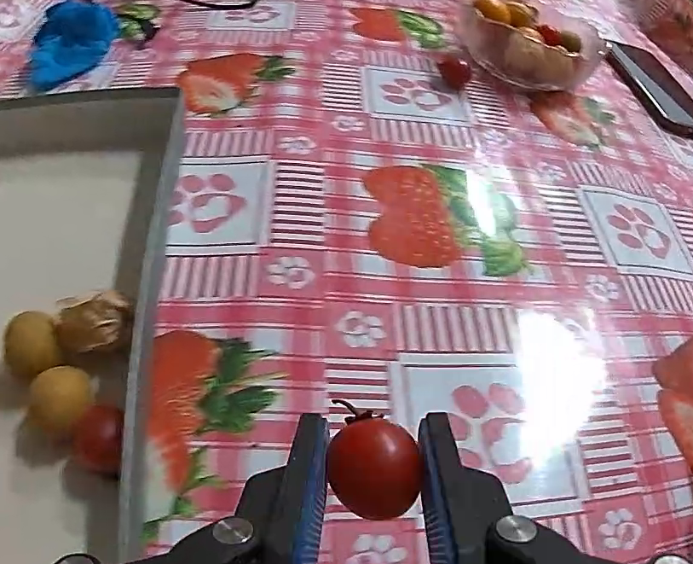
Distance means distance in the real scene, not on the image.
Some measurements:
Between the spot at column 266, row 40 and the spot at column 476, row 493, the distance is 37.6 centimetres.
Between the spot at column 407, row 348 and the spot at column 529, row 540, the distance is 14.3 centimetres.
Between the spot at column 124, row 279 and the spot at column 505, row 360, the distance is 16.9 centimetres.
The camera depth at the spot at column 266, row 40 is 37.5 centimetres.
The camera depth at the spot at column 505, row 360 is 21.4 centimetres.
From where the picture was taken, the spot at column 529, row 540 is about 7.2 centimetres away.
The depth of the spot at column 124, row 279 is 21.7 centimetres.
